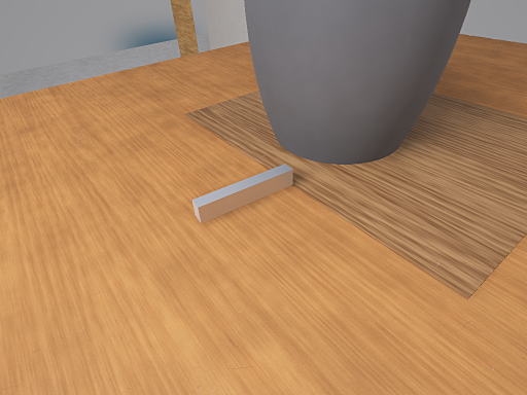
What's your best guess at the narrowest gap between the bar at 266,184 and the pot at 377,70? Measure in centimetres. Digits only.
3.8
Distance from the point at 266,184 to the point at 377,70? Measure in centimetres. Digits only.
13.9
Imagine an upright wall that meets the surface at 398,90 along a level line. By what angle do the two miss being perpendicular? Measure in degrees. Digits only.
81
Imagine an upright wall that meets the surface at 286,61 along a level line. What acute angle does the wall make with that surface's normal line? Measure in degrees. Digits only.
83
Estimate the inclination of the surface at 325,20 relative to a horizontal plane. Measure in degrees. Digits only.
89
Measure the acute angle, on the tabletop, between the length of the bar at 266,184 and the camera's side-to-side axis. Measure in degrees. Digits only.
32
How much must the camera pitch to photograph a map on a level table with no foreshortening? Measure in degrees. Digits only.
52
